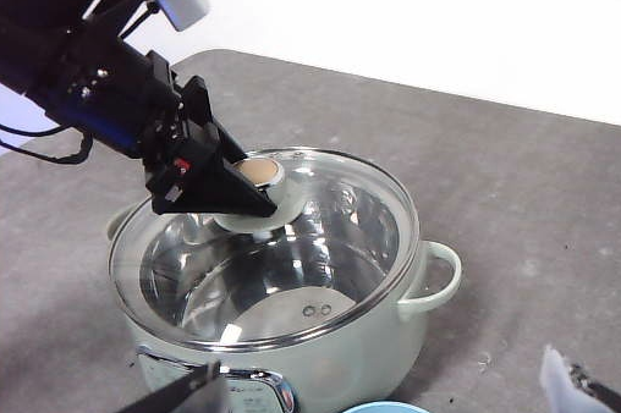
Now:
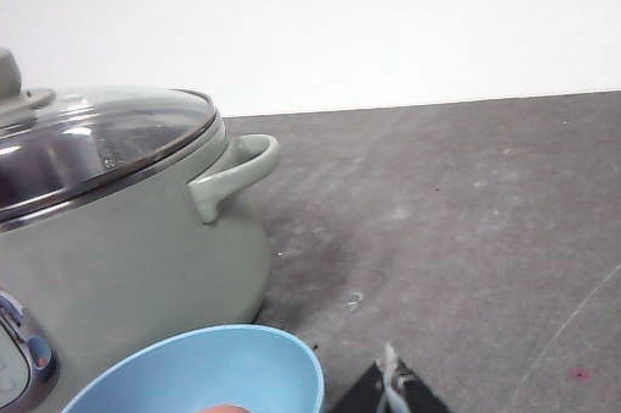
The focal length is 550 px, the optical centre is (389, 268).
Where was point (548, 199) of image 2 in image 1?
out of view
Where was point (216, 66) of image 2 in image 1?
[379, 34]
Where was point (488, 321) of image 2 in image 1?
out of view
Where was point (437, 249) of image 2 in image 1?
[556, 324]
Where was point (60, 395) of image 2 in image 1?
out of view
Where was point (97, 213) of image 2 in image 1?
[342, 332]
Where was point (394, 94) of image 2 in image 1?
[542, 99]
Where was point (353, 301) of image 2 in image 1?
[483, 361]
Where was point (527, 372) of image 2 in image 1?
out of view
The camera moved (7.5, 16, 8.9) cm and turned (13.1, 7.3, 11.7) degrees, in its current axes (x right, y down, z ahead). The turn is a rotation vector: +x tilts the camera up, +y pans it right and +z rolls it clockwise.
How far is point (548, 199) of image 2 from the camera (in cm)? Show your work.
Match in image 1: out of view, so can't triangulate
Estimated depth ~ 47.2 cm
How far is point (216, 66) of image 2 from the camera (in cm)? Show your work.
Match in image 1: (379, 34)
Lens distortion: small
Corrected for the turn = (379, 34) rotated by (-13.1, -7.3, -11.7) degrees = (279, 182)
Parallax in y = 182 - 66 = 116 px
Pixels from centre = 182 - 268 = -86 px
Depth = (focal length * move down - pixels from centre * move ahead) / parallax = (550 * 16 - (-86) * 8.9) / 116 = (8800 - (-765.4)) / 116 = 9565.4 / 116 = 82.5 cm
